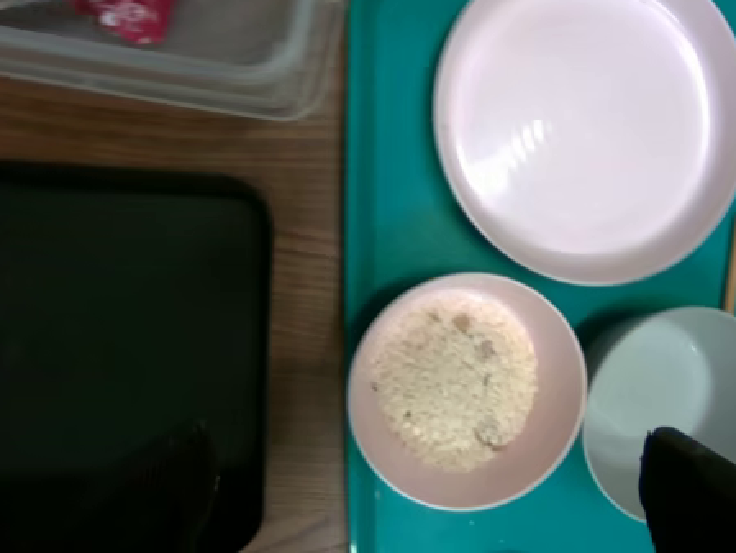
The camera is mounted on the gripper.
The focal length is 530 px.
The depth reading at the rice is 293 mm.
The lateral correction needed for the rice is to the right.
